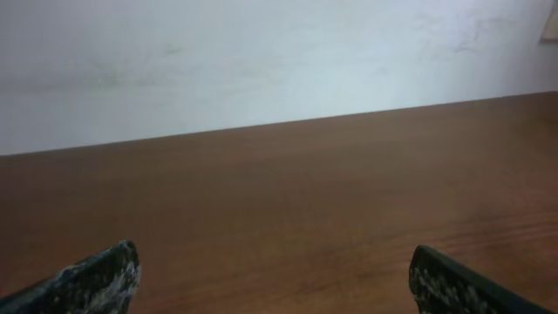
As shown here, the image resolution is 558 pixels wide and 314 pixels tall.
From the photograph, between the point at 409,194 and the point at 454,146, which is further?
the point at 454,146

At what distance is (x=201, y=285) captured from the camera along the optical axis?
286 millimetres

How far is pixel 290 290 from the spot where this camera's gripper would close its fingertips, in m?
0.208

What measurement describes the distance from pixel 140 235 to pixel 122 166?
206 mm

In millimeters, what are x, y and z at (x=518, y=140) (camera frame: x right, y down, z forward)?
(456, -32, 534)

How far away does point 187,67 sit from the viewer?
21.80 inches

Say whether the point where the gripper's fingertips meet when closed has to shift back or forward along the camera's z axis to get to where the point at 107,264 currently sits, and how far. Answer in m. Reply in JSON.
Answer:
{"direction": "back", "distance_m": 0.018}

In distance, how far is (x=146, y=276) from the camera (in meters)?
0.299

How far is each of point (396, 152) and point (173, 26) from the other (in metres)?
0.468

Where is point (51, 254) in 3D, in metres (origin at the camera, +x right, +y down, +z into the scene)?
(-0.270, 0.114, 0.331)

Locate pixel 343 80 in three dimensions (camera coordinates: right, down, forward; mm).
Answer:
(144, -172, 635)

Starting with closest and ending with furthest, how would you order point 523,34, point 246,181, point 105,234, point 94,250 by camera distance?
point 94,250 → point 105,234 → point 246,181 → point 523,34

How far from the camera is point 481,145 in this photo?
52.6cm

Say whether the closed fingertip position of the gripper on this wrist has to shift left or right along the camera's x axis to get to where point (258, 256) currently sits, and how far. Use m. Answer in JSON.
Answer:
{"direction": "left", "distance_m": 0.023}

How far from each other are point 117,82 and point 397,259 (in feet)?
1.837

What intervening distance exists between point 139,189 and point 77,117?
0.821 feet

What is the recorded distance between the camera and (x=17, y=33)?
473 millimetres

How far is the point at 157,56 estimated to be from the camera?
1.751 ft

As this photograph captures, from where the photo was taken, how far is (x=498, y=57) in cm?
69.1

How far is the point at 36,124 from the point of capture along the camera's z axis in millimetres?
544

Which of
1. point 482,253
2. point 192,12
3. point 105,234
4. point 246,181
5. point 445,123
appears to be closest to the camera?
point 482,253

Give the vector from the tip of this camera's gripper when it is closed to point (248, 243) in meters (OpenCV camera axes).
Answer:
(-0.036, 0.068, 0.239)

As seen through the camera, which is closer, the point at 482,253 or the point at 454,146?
the point at 482,253

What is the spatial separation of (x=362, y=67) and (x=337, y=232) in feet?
1.387

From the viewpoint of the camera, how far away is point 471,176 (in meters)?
0.437

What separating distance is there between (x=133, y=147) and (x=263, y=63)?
31.3 centimetres

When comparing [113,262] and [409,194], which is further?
[409,194]
